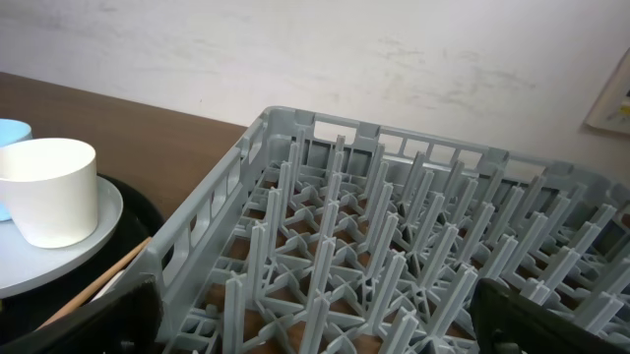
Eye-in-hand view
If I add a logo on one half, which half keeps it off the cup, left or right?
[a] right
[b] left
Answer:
a
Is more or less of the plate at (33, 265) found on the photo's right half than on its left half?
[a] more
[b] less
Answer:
b
